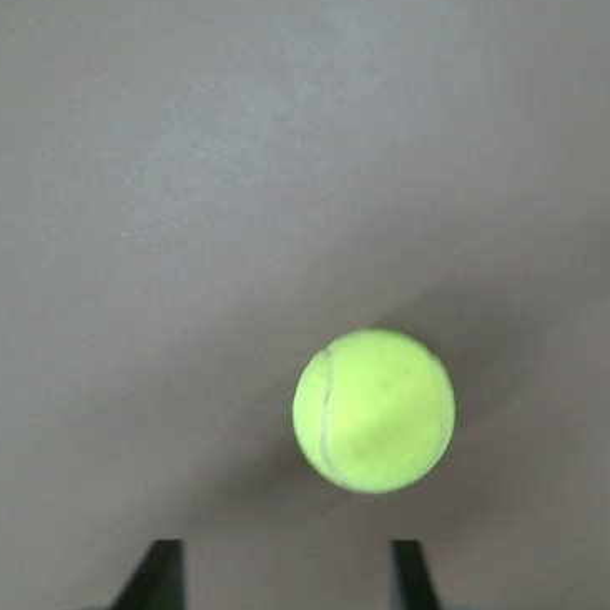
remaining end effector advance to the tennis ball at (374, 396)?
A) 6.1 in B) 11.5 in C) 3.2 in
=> C
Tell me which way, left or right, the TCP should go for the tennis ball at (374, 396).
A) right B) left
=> A
